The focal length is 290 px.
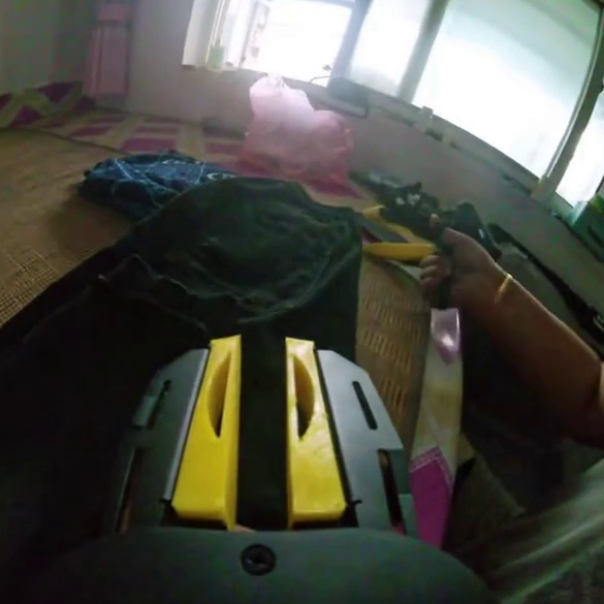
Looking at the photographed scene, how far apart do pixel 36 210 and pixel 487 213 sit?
1468mm

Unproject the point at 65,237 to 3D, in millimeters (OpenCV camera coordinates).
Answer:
(-361, -111, 356)

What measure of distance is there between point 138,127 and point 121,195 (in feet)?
3.243

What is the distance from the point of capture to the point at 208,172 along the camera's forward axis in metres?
0.554

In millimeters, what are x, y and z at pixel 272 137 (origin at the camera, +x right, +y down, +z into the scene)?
(-85, -536, 874)

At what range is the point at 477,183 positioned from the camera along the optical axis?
3.469 feet

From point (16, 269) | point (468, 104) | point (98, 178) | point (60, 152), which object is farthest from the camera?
point (468, 104)

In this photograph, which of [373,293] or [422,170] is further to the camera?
[422,170]

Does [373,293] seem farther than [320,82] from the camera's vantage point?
No

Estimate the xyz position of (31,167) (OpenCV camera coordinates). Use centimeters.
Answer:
(-72.4, -40.3, 53.9)

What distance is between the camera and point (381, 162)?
3.759ft

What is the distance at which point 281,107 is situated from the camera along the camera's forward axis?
0.818 m

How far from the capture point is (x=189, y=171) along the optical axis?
526 mm

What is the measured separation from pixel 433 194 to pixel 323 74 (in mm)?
704

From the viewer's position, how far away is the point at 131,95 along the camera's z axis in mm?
1314

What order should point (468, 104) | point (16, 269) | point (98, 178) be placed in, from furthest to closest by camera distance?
point (468, 104), point (98, 178), point (16, 269)

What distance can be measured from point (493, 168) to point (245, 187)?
1.096 meters

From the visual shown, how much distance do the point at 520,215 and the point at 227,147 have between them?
4.020ft

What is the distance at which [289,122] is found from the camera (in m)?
0.844

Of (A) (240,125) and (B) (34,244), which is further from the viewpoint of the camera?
(A) (240,125)

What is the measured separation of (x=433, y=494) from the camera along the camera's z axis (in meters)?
0.247

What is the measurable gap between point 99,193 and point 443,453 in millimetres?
681

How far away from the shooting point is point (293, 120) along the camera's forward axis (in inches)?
33.09
